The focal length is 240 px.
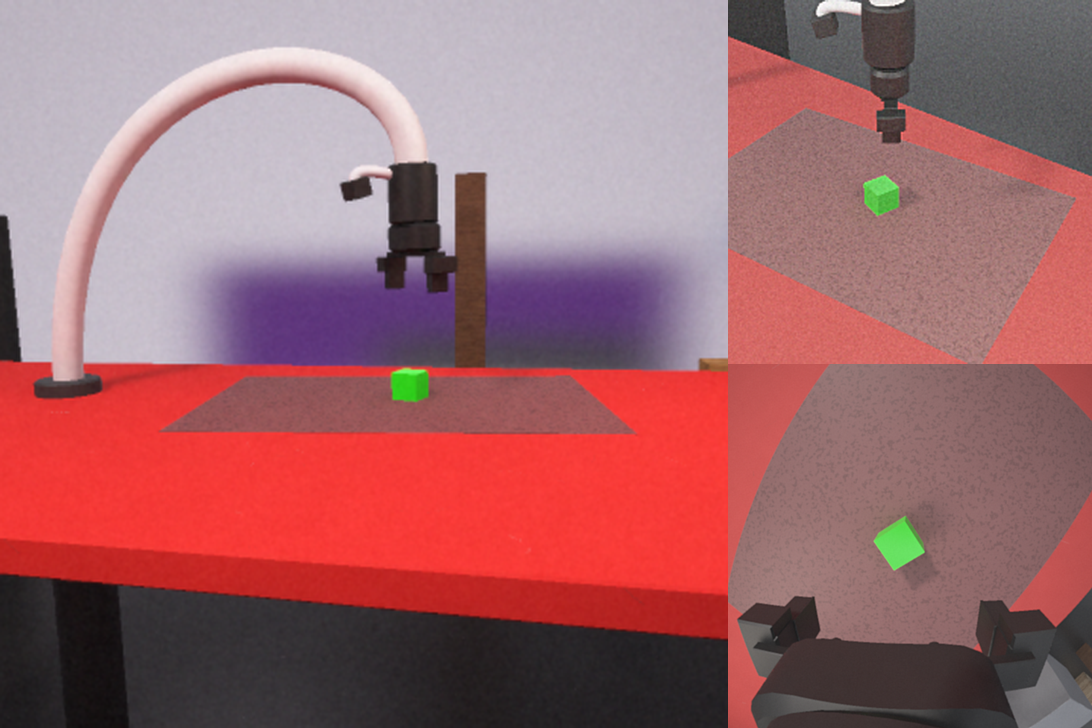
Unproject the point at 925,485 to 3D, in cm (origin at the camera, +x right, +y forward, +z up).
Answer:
(1.5, 24.3, 6.3)

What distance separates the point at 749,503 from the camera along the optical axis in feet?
0.815

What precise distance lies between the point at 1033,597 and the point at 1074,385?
0.286 metres

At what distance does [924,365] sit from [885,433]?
0.297 feet

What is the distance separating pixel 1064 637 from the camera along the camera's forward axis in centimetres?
123.6

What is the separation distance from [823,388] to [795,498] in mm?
130

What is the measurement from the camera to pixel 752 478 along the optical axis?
0.787ft

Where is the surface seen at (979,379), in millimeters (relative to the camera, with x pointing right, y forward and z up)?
(75, 208, 183)

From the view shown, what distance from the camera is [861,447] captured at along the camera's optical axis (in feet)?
0.761

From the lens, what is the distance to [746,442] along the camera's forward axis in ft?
0.745

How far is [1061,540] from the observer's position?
10.11 inches

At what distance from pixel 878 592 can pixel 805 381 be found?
0.876ft

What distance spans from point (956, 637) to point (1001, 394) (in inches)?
11.86

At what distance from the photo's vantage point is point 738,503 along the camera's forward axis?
0.248 meters

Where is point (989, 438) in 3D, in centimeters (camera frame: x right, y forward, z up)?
(8.5, 22.7, 11.6)

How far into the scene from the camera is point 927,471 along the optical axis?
23.8 centimetres

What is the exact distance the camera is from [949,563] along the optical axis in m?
0.266
